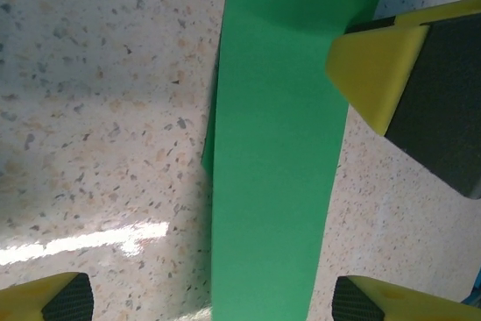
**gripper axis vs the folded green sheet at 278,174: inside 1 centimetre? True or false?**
False

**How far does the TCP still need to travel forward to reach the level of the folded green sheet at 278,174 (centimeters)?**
8.6

